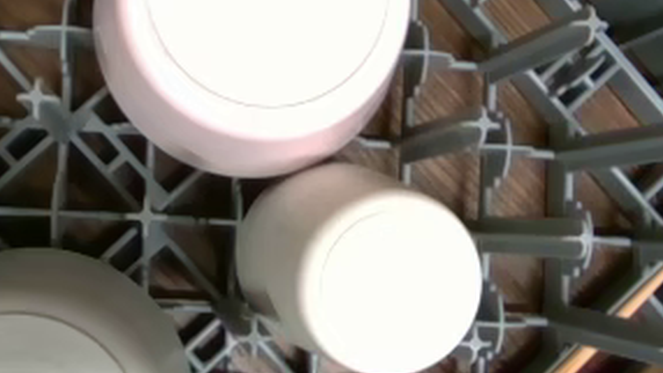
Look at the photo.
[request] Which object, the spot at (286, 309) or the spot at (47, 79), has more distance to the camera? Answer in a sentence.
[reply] I think the spot at (47, 79).
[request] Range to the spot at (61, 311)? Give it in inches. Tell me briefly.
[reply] 9.0 inches or so.
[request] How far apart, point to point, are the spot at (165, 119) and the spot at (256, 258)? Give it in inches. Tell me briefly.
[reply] Close to 2.3 inches.
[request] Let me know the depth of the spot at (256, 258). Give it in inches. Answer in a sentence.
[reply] That's 10.7 inches.
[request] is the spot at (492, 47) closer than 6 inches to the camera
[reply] Nope
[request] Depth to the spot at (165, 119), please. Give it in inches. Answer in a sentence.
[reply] The depth is 10.0 inches.
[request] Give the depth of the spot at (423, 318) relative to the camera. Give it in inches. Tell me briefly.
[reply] About 9.1 inches from the camera.
